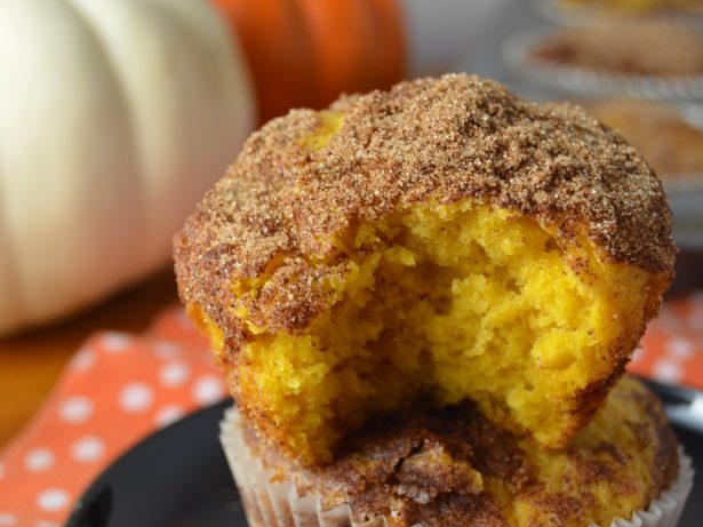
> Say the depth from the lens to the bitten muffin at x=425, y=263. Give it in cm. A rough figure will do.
27 centimeters
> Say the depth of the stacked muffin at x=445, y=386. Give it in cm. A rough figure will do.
28 centimeters
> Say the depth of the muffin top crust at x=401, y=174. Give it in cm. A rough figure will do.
26 centimeters
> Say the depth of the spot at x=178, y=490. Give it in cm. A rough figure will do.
32 centimeters
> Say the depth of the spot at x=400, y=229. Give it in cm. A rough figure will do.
26 centimeters
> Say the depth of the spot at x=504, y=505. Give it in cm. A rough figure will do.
27 centimeters
